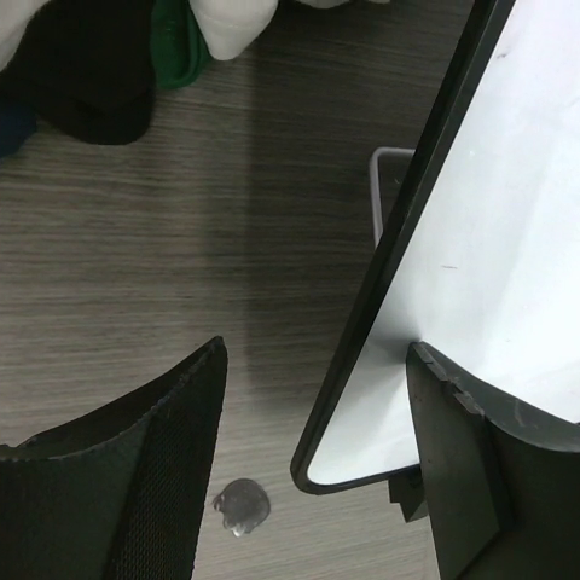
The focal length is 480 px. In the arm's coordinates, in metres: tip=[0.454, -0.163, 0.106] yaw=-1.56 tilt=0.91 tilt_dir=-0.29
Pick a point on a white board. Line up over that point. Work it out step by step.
White board: pixel (556, 271)
Spot straight below the gripper: (258, 325)
Error right in the picture: about 0.073 m
Error up in the picture: about 0.025 m
Picture right, in the arm's axes = (cos(yaw), sin(yaw)) = (cos(-1.56), sin(-1.56)) = (0.011, -1.000)
Picture up, in the arm's axes = (-sin(yaw), cos(yaw)) = (1.000, 0.011)
Move = error right * picture right + error up * picture up = 0.073 * (0.011, -1.000) + 0.025 * (1.000, 0.011) = (0.026, -0.073) m
New position = tip + move = (0.454, -0.163) + (0.026, -0.073) = (0.480, -0.236) m
Distance to move = sqrt(0.026^2 + (-0.073)^2) = 0.077 m
Already lined up (within 0.02 m)? 0.077 >= 0.02, so no
